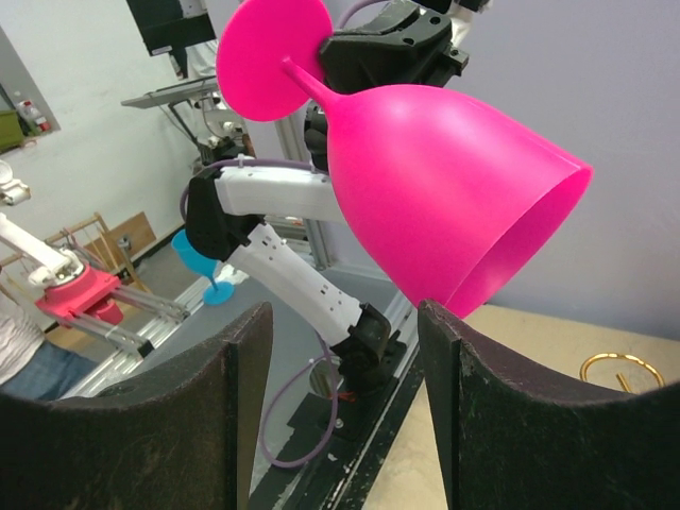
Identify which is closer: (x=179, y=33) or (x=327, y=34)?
(x=327, y=34)

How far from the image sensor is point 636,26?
48.4cm

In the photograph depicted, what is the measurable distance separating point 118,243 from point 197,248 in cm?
256.8

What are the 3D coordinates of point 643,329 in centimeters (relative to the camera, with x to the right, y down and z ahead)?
(49.6, 11.6, 69.0)

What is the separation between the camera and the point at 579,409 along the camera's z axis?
0.149 ft

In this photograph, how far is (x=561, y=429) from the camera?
5.0 centimetres

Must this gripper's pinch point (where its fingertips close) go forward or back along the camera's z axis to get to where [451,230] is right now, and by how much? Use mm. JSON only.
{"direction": "back", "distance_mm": 18}

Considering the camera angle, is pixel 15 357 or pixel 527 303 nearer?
pixel 527 303

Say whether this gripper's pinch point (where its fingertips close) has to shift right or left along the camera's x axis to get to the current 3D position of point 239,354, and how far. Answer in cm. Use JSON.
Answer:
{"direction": "left", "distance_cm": 2.5}

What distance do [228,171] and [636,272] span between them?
62.6 cm

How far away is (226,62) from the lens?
0.208 m

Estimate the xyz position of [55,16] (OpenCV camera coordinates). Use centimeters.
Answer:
(-162.4, -136.0, 229.9)

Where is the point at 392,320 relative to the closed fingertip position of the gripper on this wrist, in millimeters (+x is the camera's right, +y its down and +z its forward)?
(89, 99, 653)

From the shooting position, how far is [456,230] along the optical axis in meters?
0.130

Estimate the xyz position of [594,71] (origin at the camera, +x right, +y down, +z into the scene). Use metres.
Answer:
(0.318, -0.243, 0.529)

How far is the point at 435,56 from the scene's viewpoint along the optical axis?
30.1 cm

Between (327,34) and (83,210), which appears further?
(83,210)

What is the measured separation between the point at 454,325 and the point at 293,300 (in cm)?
47.8

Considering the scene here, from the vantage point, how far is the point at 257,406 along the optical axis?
0.402ft

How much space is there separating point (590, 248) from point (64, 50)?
2.883 m

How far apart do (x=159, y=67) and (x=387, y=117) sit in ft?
10.633

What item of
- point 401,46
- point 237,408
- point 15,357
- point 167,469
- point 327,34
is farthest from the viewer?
point 15,357

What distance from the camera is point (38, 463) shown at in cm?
4.2

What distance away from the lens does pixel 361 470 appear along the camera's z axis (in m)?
0.583

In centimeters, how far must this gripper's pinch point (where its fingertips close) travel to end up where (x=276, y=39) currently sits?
14.9

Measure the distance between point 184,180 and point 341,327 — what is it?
2.934 metres

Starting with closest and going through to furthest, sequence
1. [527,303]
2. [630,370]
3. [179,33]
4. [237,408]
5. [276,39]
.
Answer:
1. [237,408]
2. [276,39]
3. [630,370]
4. [527,303]
5. [179,33]
